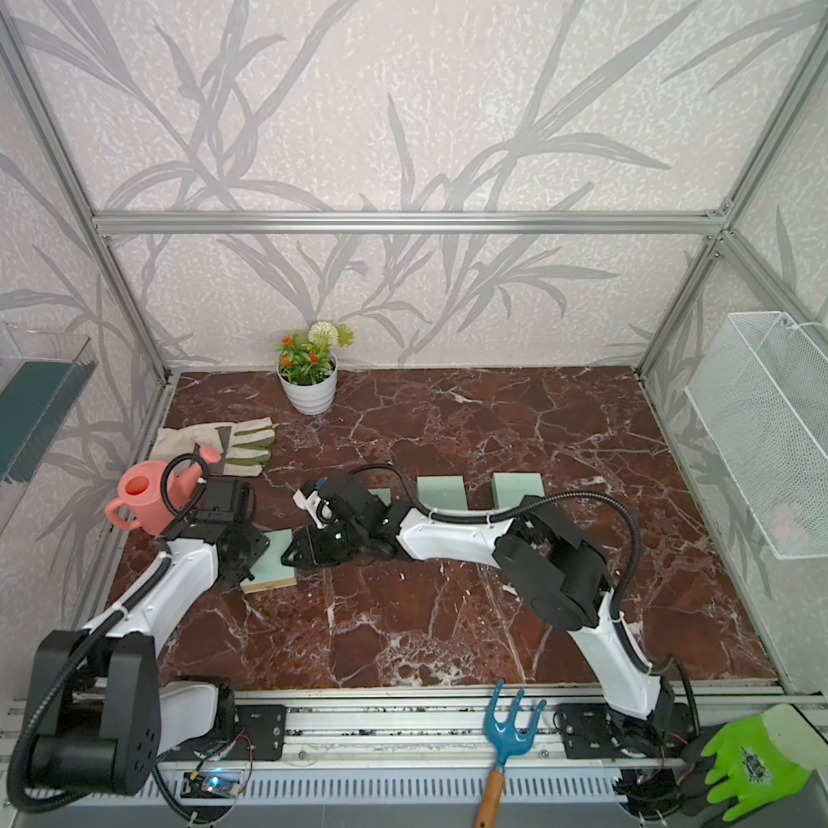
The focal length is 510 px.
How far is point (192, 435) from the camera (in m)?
1.096
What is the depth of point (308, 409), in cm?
112.6
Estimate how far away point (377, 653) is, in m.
0.829
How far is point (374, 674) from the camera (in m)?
0.808
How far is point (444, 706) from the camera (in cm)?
78.7
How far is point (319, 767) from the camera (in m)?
0.728
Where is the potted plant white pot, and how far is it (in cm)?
(308, 364), 102.4 cm
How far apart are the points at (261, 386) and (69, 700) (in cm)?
82.4
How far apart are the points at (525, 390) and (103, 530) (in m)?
0.961
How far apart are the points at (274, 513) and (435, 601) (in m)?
0.348
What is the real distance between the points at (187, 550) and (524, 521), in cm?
39.3
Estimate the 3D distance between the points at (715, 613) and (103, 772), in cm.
92.0
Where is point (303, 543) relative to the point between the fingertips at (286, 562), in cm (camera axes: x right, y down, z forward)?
4.1, -5.0, -7.2
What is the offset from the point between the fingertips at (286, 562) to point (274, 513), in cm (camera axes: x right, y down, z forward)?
-4.5, -6.2, 11.6
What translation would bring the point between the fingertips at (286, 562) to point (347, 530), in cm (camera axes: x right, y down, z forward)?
11.1, -7.4, -8.8
